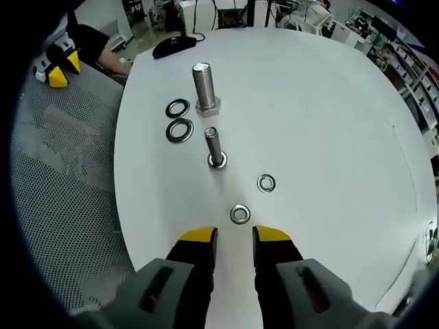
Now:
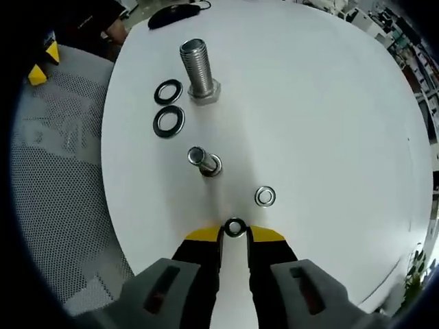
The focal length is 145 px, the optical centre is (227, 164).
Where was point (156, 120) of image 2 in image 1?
[168, 130]
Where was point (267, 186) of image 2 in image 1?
[268, 174]
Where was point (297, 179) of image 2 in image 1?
[291, 167]
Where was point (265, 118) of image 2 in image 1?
[258, 123]
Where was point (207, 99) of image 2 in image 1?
[211, 111]
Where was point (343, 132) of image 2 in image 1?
[326, 128]
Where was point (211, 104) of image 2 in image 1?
[214, 116]
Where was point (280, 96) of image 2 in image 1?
[268, 106]
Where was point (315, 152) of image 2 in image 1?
[303, 145]
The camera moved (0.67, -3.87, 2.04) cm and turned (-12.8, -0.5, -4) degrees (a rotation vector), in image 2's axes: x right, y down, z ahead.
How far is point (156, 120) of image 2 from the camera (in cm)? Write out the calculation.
Match in image 1: (168, 130)
Lens distortion: too large to triangulate
Depth ≈ 13.5 cm
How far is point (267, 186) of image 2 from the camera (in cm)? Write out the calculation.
Match in image 1: (268, 174)
Lens distortion: small
Corrected for the turn = (268, 174) rotated by (12.8, 0.5, 4) degrees = (270, 144)
Shift in y = 144 − 186 = -42 px
Pixels from centre = 144 − 164 = -20 px
Depth = (focal length × move down − pixels from centre × move ahead) ÷ shift = (145 × (-3.87) − (-20) × 2.04) ÷ (-42) = (-561.15 − (-40.8)) ÷ (-42) = -520.35 ÷ (-42) = 12.4 cm
